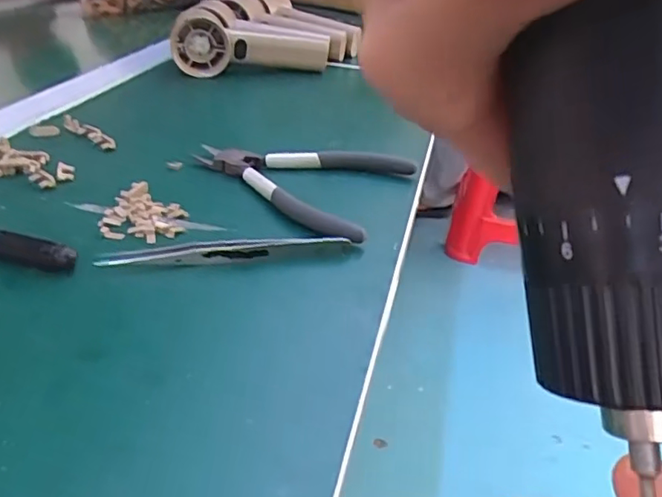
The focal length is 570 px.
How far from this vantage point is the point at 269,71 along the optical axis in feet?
1.911

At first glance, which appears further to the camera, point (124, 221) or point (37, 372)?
point (124, 221)

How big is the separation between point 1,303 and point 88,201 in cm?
9.9

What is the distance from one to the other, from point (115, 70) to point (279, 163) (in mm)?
281

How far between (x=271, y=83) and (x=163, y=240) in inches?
11.27

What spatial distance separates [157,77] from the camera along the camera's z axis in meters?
0.553

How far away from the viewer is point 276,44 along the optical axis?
1.928ft

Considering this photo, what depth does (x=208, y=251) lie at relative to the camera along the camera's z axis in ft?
0.978

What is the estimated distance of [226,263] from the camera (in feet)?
0.988

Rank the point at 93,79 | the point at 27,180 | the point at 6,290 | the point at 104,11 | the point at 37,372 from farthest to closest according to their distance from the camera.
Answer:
1. the point at 104,11
2. the point at 93,79
3. the point at 27,180
4. the point at 6,290
5. the point at 37,372

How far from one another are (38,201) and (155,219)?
7.7 cm

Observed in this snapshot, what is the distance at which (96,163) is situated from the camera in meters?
0.393

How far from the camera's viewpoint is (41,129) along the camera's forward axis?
0.416 metres

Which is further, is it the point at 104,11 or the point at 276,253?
the point at 104,11

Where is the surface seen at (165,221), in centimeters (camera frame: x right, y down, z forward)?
(-9.6, -1.6, 33.0)

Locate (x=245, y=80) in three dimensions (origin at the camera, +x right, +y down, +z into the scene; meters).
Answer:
(-0.083, -0.163, 0.554)

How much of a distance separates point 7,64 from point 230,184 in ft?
4.849

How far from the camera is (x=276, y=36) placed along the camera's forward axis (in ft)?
1.950

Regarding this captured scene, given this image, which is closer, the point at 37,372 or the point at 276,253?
the point at 37,372

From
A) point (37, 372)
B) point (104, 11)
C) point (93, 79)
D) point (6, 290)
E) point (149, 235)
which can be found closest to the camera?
point (37, 372)

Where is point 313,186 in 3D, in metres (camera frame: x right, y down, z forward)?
(-0.012, -0.041, 0.380)

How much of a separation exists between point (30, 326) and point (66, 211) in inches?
4.05

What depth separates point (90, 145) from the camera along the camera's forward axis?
409mm
